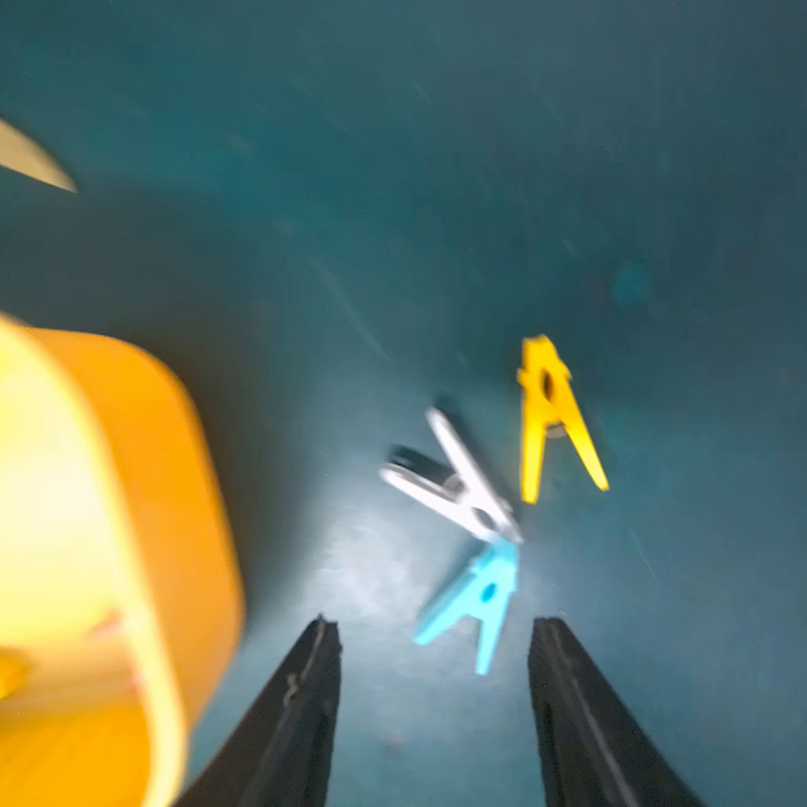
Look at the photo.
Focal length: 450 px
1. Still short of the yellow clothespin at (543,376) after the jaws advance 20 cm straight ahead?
no
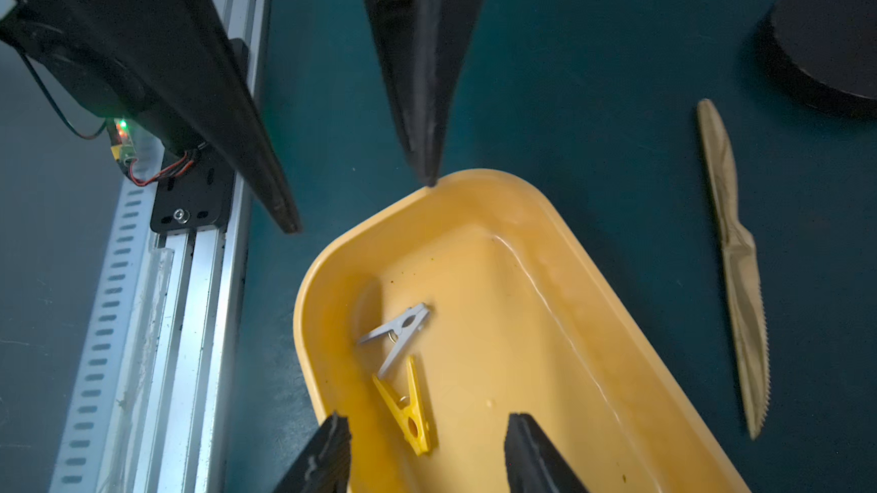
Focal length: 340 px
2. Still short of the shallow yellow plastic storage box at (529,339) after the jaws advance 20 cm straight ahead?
no
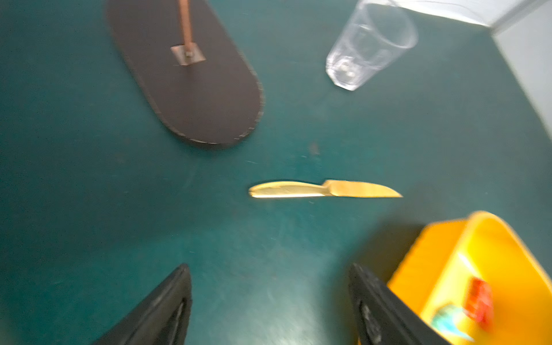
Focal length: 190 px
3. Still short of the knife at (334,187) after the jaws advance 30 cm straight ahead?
no
